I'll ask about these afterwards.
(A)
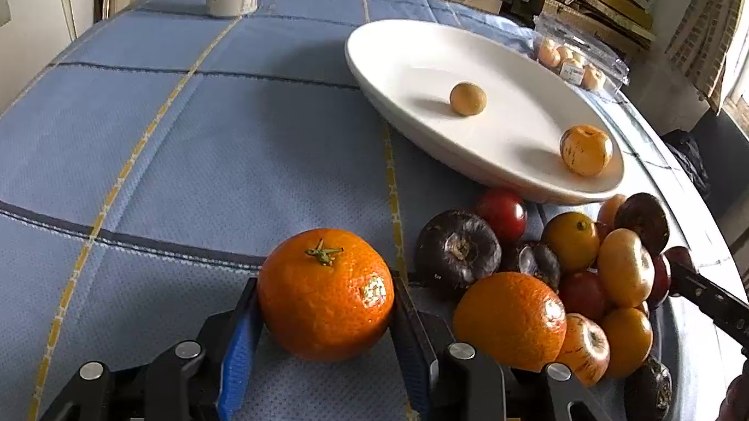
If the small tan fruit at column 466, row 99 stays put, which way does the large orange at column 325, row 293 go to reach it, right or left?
right
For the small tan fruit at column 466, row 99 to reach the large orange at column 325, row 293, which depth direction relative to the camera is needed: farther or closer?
closer
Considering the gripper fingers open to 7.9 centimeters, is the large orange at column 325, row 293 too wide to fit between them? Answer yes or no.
No.
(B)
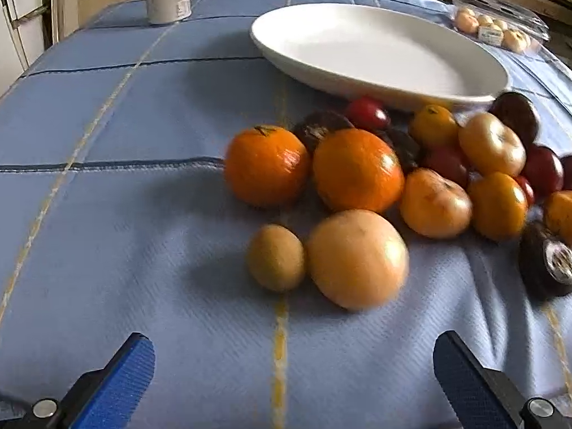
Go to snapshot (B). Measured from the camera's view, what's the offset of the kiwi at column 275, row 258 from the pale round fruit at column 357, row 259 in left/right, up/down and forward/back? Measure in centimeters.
3.4 left, then 0.0 up, then 0.5 forward
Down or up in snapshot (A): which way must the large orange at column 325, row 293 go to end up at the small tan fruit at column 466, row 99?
up
